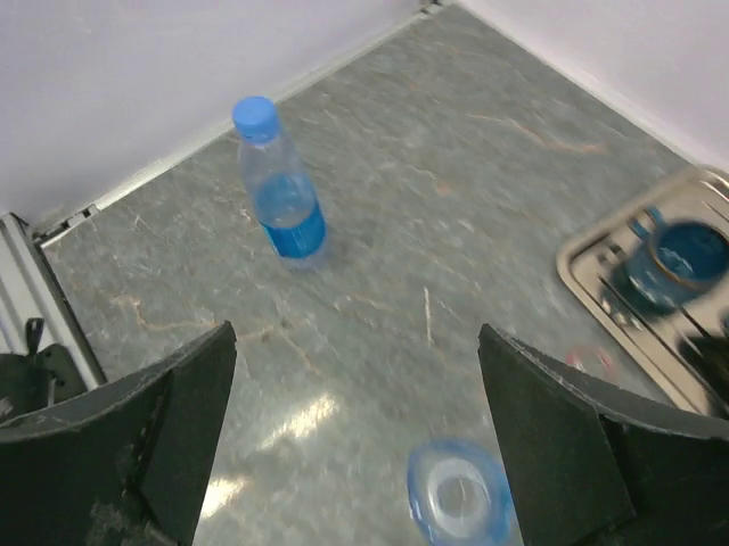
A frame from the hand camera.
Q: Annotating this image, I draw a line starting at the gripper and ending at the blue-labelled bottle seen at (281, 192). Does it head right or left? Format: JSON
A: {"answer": "left"}
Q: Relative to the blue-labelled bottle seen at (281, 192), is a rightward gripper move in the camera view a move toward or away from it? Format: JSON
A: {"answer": "away from"}
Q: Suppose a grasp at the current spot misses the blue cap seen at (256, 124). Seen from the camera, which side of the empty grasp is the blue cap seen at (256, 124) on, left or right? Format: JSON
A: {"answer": "left"}
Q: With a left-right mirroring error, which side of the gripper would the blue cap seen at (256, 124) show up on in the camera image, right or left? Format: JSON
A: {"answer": "right"}
